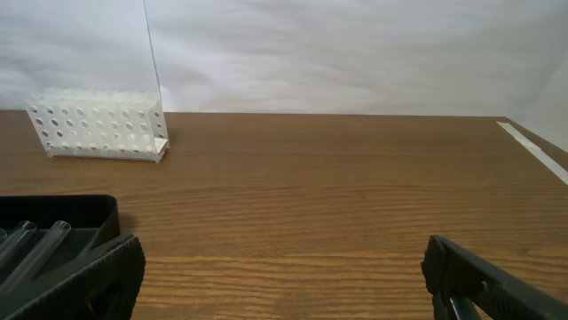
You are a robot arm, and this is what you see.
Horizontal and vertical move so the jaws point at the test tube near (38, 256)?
24.4 centimetres to the left, then 14.3 centimetres down
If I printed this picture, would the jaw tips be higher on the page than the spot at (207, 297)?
yes
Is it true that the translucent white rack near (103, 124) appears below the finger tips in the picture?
no
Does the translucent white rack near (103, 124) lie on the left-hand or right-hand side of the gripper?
left
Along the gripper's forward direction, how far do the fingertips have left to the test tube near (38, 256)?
approximately 13.0 centimetres
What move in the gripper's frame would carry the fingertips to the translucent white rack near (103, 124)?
27.0 centimetres to the left, then 7.8 centimetres down, then 32.3 centimetres forward
